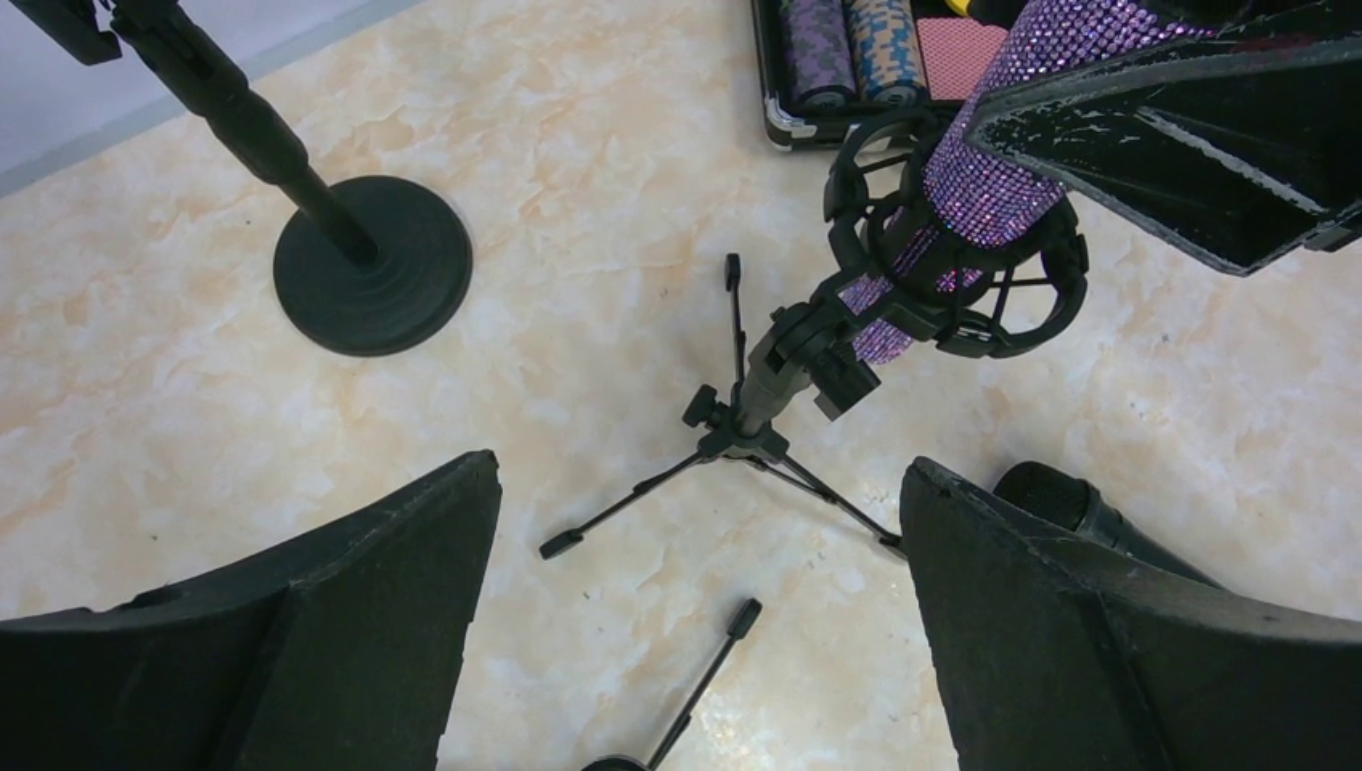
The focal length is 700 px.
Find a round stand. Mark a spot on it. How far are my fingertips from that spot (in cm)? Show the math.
Where the fingertips would meet: pixel (692, 476), depth ≈ 14.9 cm
Round stand: pixel (371, 309), depth ≈ 38.4 cm
Ahead = object depth - fingertip depth = 38.4 - 14.9 = 23.5 cm
Right of the fingertips ≈ -17.8 cm
Down from the fingertips ≈ -6.2 cm
Total distance = sqrt(ahead^2 + right^2 + down^2) = sqrt(23.5^2 + (-17.8)^2 + (-6.2)^2) = 30.1 cm
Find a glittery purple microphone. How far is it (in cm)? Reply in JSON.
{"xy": [990, 196], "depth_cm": 20.1}
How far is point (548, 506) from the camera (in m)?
0.38
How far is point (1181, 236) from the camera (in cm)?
17.3
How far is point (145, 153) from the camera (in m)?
0.42
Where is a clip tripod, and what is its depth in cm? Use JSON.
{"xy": [744, 442], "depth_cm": 31.9}
